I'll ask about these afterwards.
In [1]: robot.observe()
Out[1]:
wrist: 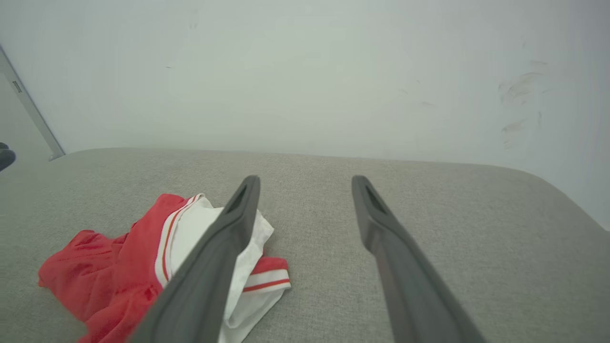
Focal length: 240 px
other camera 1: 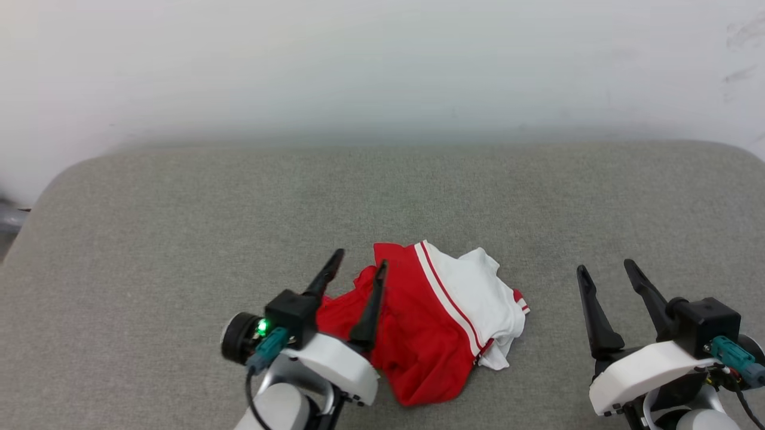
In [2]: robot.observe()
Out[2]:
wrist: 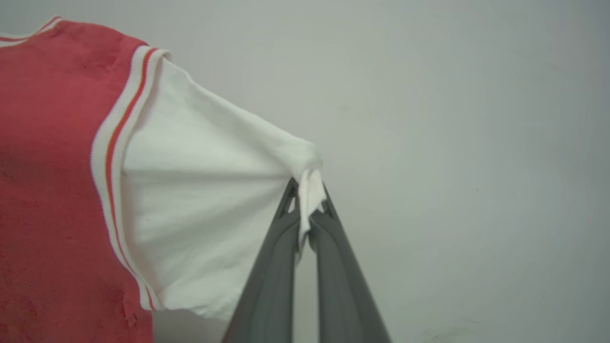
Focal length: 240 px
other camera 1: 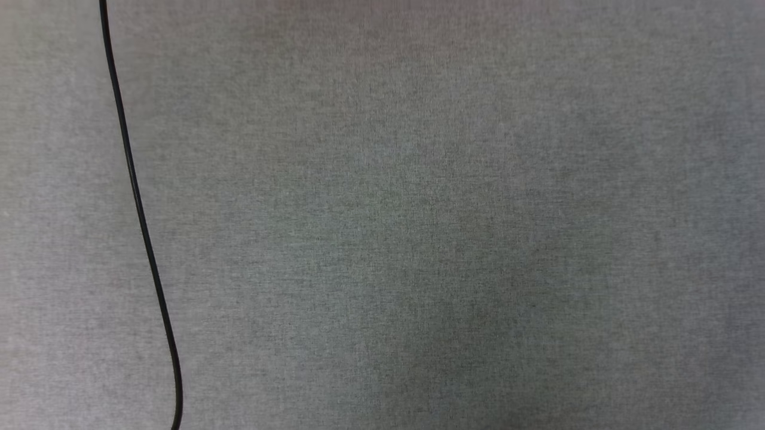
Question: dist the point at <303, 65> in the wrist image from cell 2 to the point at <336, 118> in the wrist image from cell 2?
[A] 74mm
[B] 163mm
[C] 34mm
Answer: [A] 74mm

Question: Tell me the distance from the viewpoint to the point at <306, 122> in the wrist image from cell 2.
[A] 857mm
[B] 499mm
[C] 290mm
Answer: [C] 290mm

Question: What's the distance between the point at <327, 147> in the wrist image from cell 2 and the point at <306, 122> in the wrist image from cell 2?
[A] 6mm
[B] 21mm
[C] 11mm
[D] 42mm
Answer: [D] 42mm

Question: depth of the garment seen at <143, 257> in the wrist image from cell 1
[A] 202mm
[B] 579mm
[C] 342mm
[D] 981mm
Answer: [A] 202mm

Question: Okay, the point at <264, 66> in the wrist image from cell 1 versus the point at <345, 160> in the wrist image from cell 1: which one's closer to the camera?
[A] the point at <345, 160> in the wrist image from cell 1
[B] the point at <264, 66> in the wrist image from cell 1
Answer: [A] the point at <345, 160> in the wrist image from cell 1

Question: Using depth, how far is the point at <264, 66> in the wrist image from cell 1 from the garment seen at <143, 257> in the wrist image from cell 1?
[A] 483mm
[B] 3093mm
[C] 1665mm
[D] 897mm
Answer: [A] 483mm

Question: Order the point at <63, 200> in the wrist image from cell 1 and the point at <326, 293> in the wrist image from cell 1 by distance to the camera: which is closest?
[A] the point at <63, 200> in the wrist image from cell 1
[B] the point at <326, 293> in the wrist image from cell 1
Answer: [B] the point at <326, 293> in the wrist image from cell 1

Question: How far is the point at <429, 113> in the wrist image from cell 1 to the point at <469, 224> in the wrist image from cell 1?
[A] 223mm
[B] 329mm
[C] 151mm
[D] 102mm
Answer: [B] 329mm

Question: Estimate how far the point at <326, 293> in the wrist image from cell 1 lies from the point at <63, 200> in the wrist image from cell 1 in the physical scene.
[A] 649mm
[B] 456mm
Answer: [B] 456mm

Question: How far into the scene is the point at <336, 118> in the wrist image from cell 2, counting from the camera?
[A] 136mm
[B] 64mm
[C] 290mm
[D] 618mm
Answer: [C] 290mm

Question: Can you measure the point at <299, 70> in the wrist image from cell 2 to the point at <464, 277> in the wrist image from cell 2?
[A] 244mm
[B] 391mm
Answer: [B] 391mm

